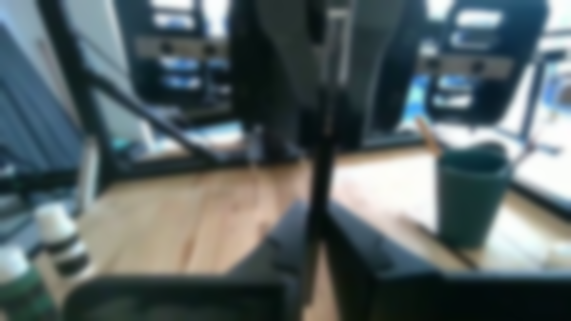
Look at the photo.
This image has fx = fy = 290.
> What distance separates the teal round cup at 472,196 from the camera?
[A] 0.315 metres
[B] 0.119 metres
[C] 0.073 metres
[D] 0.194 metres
A
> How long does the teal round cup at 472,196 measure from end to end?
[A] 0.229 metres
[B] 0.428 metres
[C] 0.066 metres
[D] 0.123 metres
D
